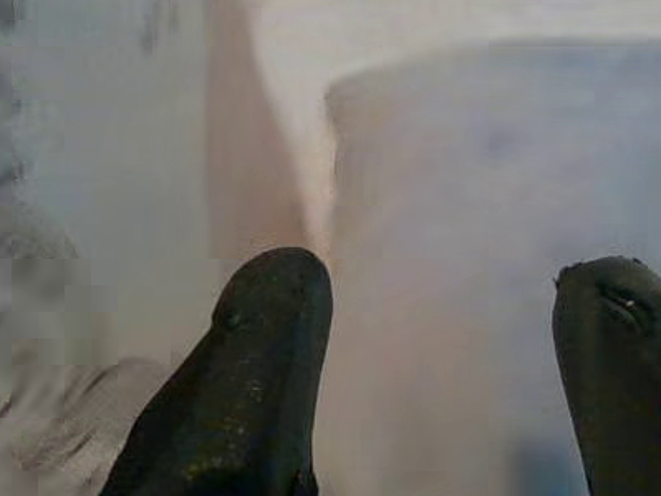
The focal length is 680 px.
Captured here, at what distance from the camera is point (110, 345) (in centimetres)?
19.9

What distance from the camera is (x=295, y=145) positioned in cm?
50.4

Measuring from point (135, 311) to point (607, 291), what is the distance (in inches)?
6.74

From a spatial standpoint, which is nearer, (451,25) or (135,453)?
(135,453)

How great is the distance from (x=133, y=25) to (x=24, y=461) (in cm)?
28.3

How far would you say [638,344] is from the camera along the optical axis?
74mm

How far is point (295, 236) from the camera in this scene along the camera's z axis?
1.271 feet

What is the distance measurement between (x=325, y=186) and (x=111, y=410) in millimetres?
283

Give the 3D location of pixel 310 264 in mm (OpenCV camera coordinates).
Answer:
(-3, 2, 97)

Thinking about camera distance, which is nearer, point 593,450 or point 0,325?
point 593,450

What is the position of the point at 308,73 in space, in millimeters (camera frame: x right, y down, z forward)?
(-19, -151, 594)

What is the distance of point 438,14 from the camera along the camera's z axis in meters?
0.654

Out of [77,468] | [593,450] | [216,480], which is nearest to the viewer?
[216,480]

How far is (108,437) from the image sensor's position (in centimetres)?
17.5

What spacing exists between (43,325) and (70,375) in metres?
0.014

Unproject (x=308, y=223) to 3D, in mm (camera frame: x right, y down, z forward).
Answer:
(-13, -15, 422)

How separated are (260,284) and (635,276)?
0.047 meters

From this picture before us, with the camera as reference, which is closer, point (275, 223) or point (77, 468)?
point (77, 468)

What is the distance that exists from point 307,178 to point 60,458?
0.325 metres

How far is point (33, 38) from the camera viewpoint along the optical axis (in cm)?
25.3

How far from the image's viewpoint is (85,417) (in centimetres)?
17.1

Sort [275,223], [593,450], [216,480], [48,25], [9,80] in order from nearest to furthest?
[216,480] → [593,450] → [9,80] → [48,25] → [275,223]

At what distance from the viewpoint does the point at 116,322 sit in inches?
8.24
